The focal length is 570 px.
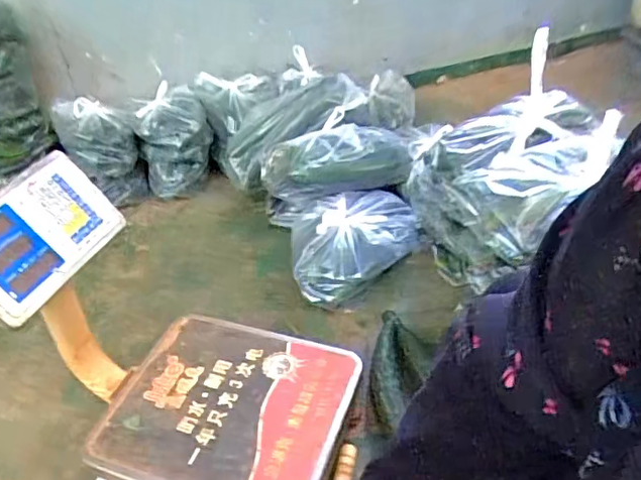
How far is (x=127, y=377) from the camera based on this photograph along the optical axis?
0.902 meters

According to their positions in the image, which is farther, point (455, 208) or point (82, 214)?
point (455, 208)

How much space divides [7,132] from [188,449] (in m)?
0.897

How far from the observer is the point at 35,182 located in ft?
2.471

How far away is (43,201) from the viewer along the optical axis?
0.756m

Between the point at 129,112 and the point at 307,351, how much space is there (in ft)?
2.543

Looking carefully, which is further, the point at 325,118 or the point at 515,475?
the point at 325,118

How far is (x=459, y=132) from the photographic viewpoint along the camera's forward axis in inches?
40.03

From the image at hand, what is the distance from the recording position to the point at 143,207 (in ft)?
4.520

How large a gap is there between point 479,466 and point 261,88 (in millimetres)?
1149

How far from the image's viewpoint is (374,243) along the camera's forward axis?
1.094 meters

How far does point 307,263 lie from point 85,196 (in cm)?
40.8

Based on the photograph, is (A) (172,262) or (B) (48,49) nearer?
(A) (172,262)

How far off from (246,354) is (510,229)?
1.467ft

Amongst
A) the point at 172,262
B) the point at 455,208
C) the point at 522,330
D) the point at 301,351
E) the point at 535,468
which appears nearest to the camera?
the point at 522,330

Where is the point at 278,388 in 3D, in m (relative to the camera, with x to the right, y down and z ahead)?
(-0.064, 0.223, 0.848)

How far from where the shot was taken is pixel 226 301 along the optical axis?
3.774 ft

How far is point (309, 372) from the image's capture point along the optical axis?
2.846 ft

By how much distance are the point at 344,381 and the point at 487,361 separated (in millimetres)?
495

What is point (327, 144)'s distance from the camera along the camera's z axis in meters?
1.178

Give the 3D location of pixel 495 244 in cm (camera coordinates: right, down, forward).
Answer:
(26.0, 0.7, 86.3)

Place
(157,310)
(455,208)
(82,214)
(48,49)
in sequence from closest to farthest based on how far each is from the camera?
(82,214) → (455,208) → (157,310) → (48,49)

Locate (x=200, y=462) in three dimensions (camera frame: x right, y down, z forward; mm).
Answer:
(-161, 297, 751)
